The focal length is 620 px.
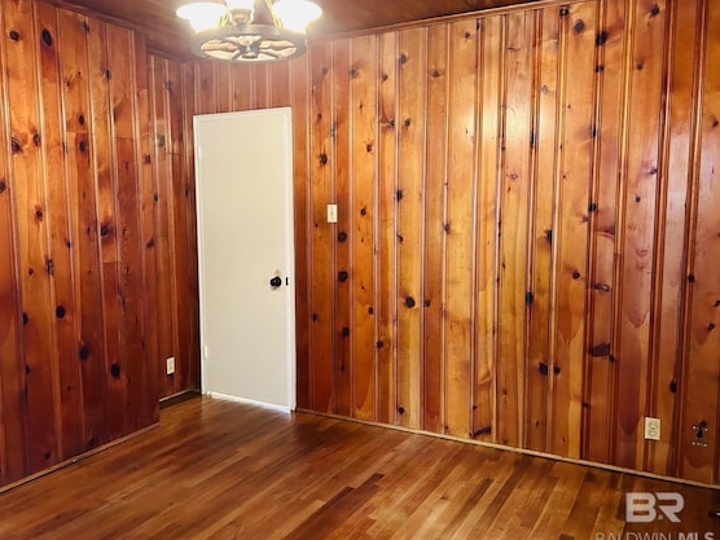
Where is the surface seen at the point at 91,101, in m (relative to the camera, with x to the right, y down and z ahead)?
(-1.57, -0.98, 3.61)

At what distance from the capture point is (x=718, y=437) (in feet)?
10.7

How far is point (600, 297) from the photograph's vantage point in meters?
3.45

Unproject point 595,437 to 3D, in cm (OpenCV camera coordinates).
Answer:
(132, 94, 354)

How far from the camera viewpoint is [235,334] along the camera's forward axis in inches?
183

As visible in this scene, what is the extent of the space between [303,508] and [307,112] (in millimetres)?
2496

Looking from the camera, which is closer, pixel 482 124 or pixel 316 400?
pixel 482 124

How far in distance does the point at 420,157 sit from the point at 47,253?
2.22 meters

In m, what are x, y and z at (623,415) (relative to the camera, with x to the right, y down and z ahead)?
(1.44, 0.79, 3.45)

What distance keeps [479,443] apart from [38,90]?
324 centimetres

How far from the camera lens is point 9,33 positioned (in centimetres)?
314

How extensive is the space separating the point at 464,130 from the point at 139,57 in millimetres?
2088

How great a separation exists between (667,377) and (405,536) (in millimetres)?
1636

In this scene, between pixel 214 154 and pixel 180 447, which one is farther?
pixel 214 154

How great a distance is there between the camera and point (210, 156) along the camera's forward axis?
461 centimetres

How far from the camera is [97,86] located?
3649mm

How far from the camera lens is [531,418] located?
3697mm

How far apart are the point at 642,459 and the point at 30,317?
3399 mm

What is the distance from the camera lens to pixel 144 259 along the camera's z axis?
4013 mm

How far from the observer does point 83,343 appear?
11.9 feet

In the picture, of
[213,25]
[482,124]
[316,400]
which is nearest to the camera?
[213,25]

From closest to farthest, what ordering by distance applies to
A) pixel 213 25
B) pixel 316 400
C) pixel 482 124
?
pixel 213 25, pixel 482 124, pixel 316 400

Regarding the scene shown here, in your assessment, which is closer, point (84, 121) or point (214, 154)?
point (84, 121)
